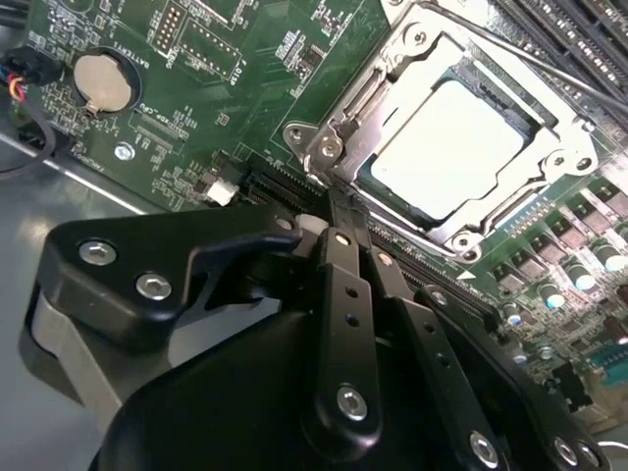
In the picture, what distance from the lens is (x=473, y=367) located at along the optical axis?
0.10 meters

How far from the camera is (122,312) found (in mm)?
66

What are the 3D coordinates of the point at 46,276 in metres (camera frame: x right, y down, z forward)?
(-0.048, 0.008, 0.069)

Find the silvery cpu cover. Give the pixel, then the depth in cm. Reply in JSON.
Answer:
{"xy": [392, 74], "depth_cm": 12.7}

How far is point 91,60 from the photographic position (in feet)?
0.43

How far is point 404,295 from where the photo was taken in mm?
109

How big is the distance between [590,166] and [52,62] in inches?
7.84

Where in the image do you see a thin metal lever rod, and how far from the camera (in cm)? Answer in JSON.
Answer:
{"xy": [561, 75], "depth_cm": 12.7}

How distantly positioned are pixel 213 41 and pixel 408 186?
8.6cm

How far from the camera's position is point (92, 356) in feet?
0.21

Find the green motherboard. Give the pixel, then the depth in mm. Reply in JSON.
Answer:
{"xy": [196, 98], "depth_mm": 141}

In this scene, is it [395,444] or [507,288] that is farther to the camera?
[507,288]

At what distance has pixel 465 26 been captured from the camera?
0.12 meters

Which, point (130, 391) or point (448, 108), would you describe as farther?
point (448, 108)

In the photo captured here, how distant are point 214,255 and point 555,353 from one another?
0.667 ft

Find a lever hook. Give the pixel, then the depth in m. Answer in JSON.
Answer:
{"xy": [324, 147], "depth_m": 0.143}

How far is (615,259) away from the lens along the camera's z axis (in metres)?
0.16

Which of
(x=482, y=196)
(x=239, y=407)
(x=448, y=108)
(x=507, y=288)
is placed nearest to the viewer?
(x=239, y=407)

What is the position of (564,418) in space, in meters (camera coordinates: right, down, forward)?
(0.055, 0.040, 0.084)

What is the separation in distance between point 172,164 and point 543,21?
13.9cm

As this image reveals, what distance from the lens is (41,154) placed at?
137 millimetres
